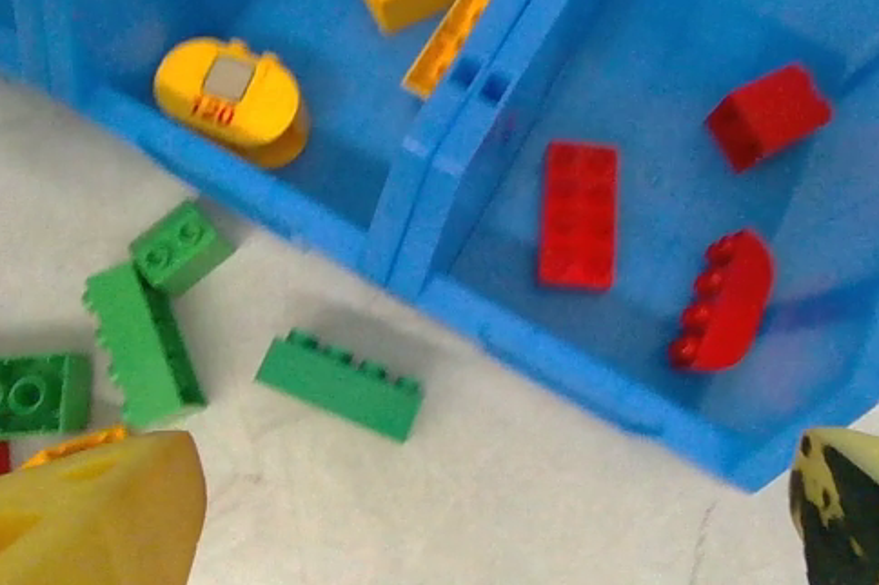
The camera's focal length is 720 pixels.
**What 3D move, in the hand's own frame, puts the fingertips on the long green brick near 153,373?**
left by 13.1 cm, then down by 10.9 cm, then forward by 14.8 cm

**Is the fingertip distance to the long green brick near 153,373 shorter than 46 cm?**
yes

